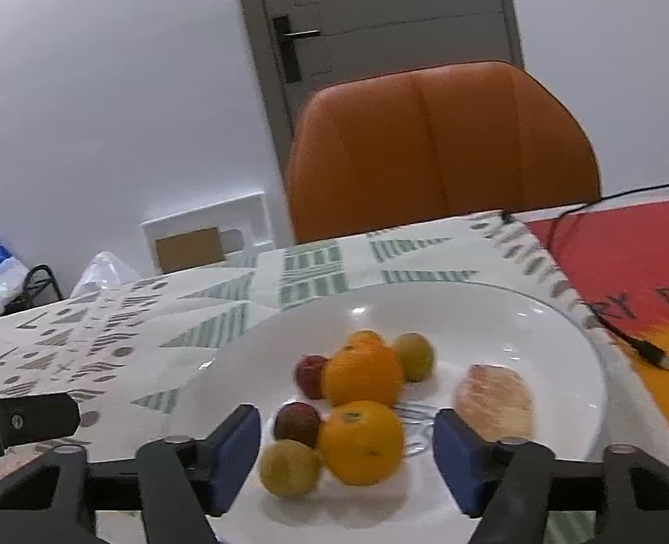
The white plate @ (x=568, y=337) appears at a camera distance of 0.229 m.
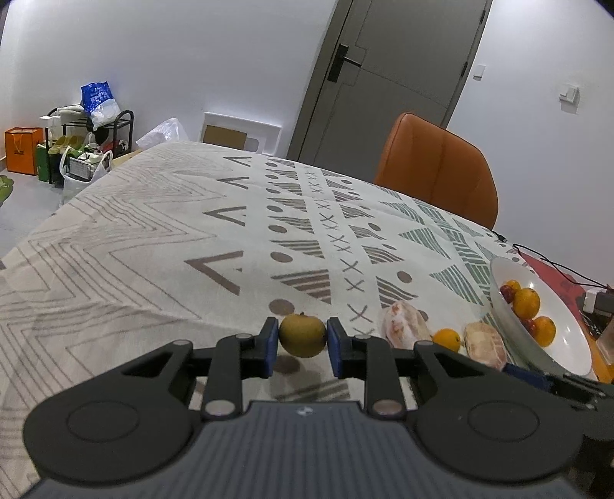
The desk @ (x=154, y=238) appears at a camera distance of 0.211 m.
